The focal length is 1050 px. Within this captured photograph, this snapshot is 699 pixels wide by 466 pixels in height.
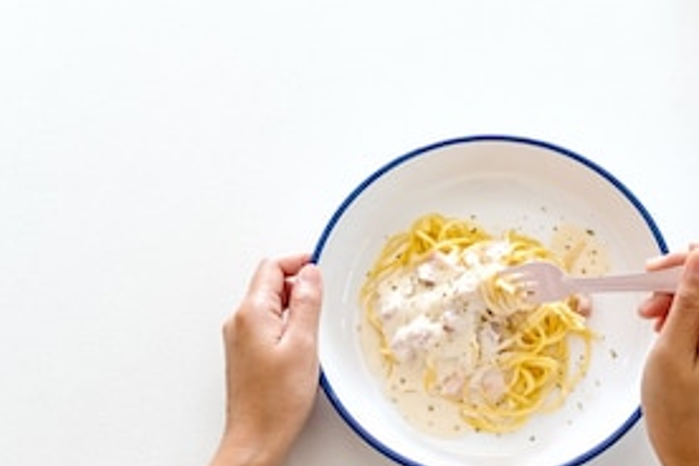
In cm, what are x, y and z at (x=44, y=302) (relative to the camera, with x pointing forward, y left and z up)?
(119, 32, -7)

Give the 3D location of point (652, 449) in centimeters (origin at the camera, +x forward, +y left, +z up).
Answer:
(103, -30, -21)

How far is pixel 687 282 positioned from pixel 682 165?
252 millimetres

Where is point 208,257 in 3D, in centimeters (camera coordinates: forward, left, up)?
(117, 15, -2)

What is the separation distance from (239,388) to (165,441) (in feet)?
0.38

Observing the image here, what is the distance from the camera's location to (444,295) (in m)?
1.05

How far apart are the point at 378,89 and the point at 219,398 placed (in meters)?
0.37

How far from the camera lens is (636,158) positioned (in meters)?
1.12

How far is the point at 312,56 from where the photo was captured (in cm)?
121

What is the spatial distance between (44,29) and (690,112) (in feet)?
2.49

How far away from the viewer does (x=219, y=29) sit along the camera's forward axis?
48.9 inches

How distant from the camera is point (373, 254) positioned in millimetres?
1108

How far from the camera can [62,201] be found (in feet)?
3.99

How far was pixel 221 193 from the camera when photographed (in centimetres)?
119

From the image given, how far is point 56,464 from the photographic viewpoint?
3.72ft

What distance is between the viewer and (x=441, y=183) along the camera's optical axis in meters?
1.11

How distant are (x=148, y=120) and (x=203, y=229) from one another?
0.15 meters

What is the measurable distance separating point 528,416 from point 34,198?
598 millimetres
